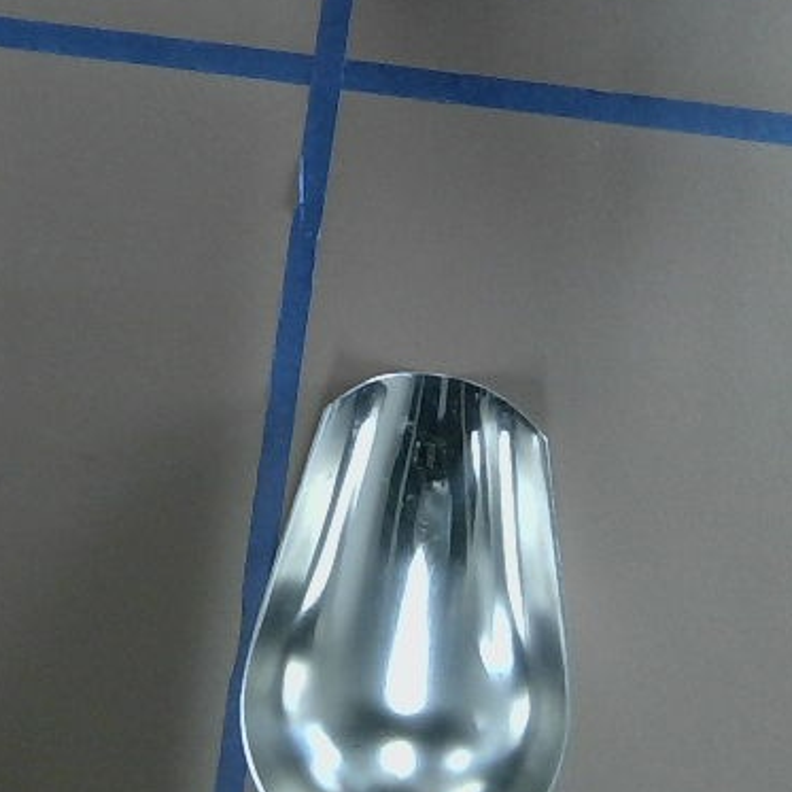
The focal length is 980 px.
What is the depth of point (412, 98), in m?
0.323
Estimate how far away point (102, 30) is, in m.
0.327
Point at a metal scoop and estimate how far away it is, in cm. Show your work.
Position in the image: (404, 686)
Edge pixels: (260, 612), (561, 612)
Size in pixels = 561 - 260 = 301 px
Real size ≈ 9.6 cm
Depth = focal length · real size / size in pixels = 980 · 9.6 / 301 = 31.3 cm
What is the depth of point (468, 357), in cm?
32.6
